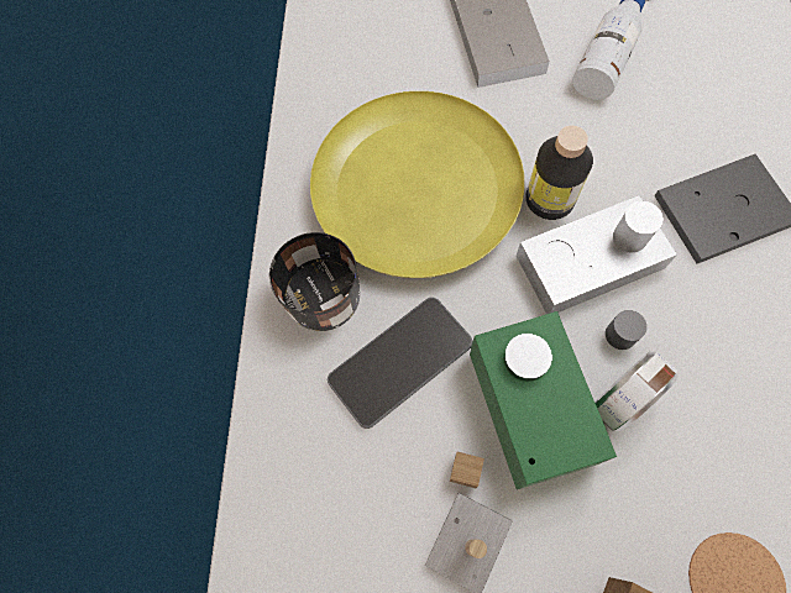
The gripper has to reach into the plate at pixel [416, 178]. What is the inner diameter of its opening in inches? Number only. 9.7
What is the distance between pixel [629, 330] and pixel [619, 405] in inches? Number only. 3.9
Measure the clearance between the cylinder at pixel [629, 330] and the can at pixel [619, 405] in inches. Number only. 0.7
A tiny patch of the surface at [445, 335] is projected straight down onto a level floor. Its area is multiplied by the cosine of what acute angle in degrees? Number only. 0
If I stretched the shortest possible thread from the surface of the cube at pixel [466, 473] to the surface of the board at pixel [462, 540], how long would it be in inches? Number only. 0.3
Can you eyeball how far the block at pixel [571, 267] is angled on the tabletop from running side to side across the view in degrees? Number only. 22
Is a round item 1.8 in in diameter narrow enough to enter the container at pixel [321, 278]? Yes
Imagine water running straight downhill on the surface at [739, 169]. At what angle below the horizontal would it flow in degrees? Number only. 0
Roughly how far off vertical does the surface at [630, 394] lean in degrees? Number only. 63
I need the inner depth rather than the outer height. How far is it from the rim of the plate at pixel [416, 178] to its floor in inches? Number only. 0.9
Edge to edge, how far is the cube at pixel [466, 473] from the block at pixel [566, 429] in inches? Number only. 0.9
